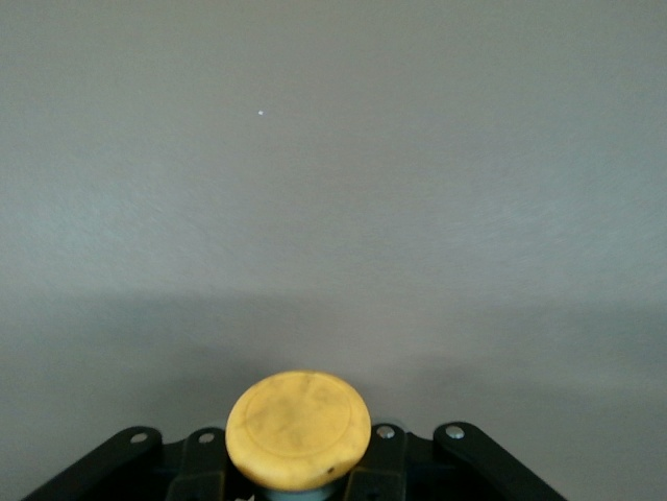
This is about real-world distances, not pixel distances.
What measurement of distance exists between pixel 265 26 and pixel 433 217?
155 mm

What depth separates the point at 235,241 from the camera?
23.9cm

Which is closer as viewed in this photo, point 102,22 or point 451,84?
point 451,84

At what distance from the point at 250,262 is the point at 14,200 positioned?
160 millimetres

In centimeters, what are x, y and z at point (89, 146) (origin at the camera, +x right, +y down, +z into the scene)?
(-15.5, -6.6, 25.1)

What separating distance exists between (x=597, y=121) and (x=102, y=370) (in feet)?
1.06

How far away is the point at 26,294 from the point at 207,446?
21.4cm

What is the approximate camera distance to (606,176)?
224 mm

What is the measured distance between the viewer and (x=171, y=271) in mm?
242

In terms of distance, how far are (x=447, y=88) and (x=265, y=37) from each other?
0.12m

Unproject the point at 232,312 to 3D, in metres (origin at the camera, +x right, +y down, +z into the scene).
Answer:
(-0.060, 0.035, 0.237)

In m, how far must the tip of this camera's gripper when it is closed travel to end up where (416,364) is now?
0.08

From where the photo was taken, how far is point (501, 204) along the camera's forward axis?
22.8cm

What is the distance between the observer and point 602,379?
0.716 feet

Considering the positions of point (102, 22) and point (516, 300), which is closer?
point (516, 300)

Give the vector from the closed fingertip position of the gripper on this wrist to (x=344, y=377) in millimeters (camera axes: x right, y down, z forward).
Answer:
(16, 11, 66)

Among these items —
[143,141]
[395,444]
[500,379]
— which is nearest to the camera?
[395,444]

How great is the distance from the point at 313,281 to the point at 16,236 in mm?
192

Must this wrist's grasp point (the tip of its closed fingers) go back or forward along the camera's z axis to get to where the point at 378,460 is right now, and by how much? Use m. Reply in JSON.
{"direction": "back", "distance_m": 0.064}

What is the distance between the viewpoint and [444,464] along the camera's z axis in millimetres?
101

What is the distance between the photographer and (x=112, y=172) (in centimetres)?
24.9

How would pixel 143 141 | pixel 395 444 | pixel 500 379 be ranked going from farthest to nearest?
pixel 143 141 → pixel 500 379 → pixel 395 444

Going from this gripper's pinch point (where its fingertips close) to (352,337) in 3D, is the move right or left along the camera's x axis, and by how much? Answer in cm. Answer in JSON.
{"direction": "right", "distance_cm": 2.0}

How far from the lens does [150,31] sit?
25.2 cm

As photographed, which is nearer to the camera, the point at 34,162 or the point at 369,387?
the point at 369,387

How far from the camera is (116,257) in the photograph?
246 millimetres

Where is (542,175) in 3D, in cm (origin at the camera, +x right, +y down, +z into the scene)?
(11.7, -4.3, 22.7)
